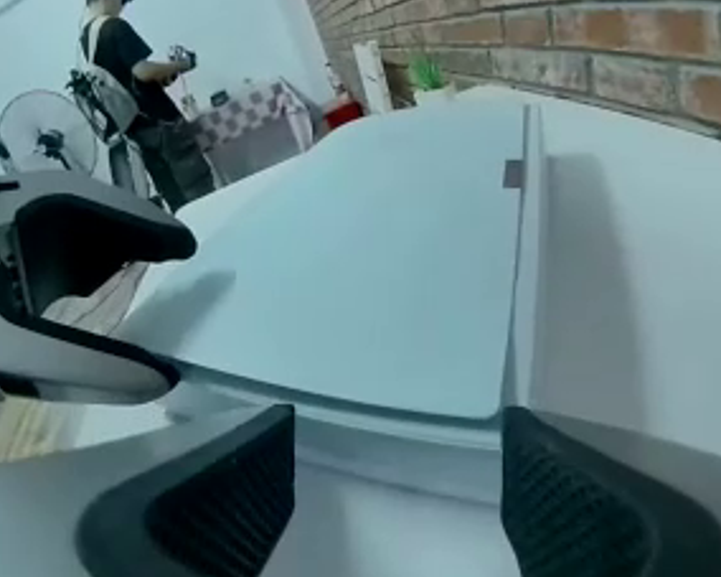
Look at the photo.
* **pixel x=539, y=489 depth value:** 7cm
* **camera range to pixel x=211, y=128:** 218cm
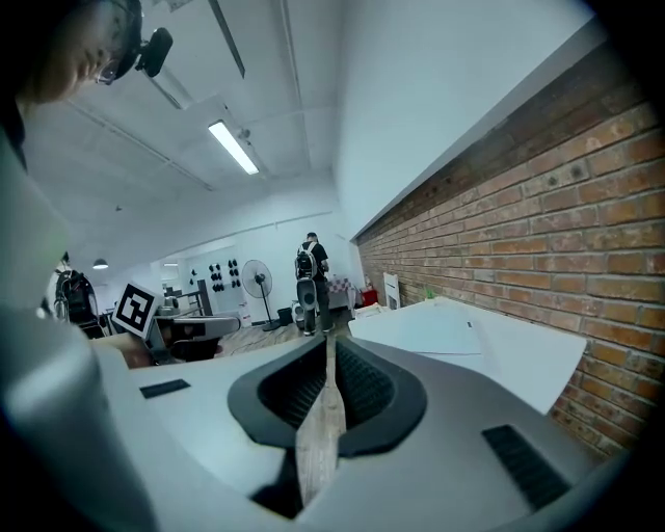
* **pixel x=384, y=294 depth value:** 198cm
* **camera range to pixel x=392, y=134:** 72cm
